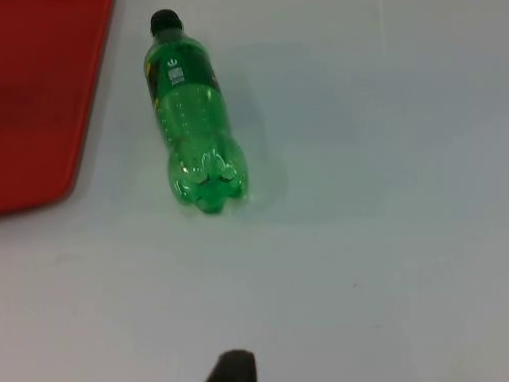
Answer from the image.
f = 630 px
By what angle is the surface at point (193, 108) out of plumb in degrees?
Roughly 77°
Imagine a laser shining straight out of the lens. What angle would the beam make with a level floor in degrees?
Roughly 48°
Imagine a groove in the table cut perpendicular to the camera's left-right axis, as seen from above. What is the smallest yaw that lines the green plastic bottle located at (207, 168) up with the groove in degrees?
Roughly 12°
